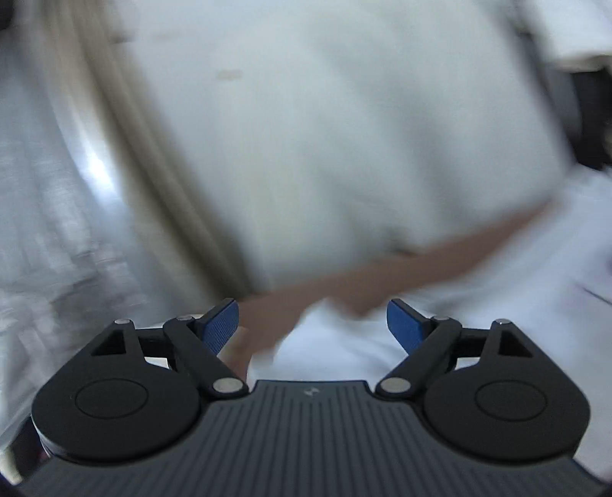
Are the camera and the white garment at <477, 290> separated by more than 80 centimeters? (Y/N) N
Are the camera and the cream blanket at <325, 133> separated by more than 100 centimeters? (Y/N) N
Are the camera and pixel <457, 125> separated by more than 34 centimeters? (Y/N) Y
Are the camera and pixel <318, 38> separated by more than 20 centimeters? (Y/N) Y
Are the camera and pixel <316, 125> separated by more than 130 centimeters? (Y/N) N
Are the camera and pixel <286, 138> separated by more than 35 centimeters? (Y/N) Y
